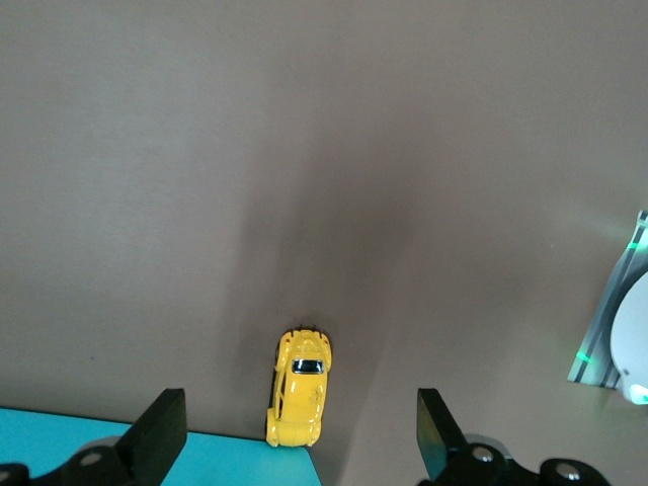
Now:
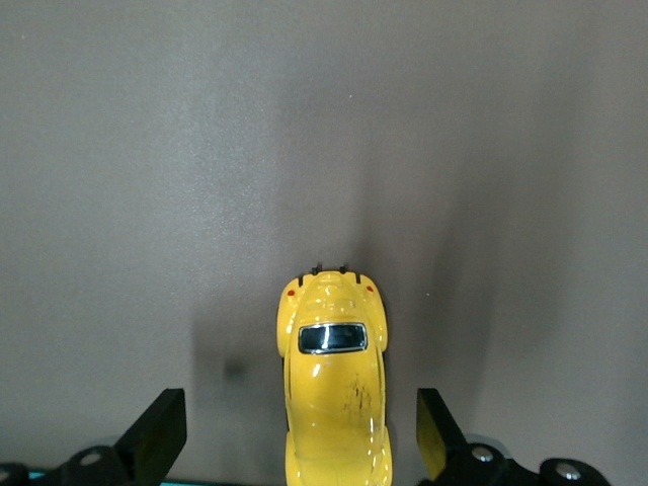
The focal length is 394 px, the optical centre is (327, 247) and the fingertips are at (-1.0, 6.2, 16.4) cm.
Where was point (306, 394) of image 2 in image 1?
[293, 391]
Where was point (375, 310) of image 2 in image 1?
[327, 353]
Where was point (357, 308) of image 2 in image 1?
[320, 352]
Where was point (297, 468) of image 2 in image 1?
[274, 425]
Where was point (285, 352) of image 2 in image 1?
[280, 369]
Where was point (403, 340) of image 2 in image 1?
[336, 367]
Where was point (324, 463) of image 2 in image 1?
[290, 424]
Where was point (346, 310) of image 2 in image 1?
[315, 353]
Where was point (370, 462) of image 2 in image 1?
[312, 425]
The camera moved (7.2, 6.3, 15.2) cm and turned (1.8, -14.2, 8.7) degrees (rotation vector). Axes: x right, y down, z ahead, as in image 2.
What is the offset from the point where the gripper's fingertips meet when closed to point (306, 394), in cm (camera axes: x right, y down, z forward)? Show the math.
Same point in image 1: (293, 391)
Lens distortion: small
With the camera's turn undone = (293, 391) rotated by (-1.8, 14.2, -8.7) degrees = (415, 404)
Disparity in x = 415 − 306 = 109 px
Pixels from centre = 415 − 327 = 88 px
Depth = (focal length × move right − pixels from centre × move ahead) ÷ disparity = (394 × 7.2 − 88 × 15.2) ÷ 109 = (2836.8 − 1337.6) ÷ 109 = 1499.2 ÷ 109 = 13.8 cm
Right of the camera = (x − centre x) × depth ÷ focal length = (306 − 327) × 13.8 ÷ 394 = -0.7 cm
Down from the camera = (y − centre y) × depth ÷ focal length = (394 − 247) × 13.8 ÷ 394 = 5.1 cm
Offset = (right, down, depth) − fingertips = (-0.7, 5.1, 13.8) − (-1.0, 6.2, 16.4) = (0.3, -1.1, -2.6) cm
Between the fingers? maybe
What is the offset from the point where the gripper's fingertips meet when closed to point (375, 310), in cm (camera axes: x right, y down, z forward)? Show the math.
Same point in image 1: (327, 353)
Lens distortion: small
With the camera's turn undone = (327, 353) rotated by (-1.8, 14.2, -8.7) degrees = (445, 362)
Disparity in x = 445 − 375 = 70 px
Pixels from centre = 445 − 327 = 118 px
Depth = (focal length × move right − pixels from centre × move ahead) ÷ disparity = (394 × 7.2 − 118 × 15.2) ÷ 70 = (2836.8 − 1793.6) ÷ 70 = 1043.2 ÷ 70 = 14.9 cm
Right of the camera = (x − centre x) × depth ÷ focal length = (375 − 327) × 14.9 ÷ 394 = 1.8 cm
Down from the camera = (y − centre y) × depth ÷ focal length = (310 − 247) × 14.9 ÷ 394 = 2.4 cm
Offset = (right, down, depth) − fingertips = (1.8, 2.4, 14.9) − (-1.0, 6.2, 16.4) = (2.8, -3.8, -1.5) cm
Between the fingers? no
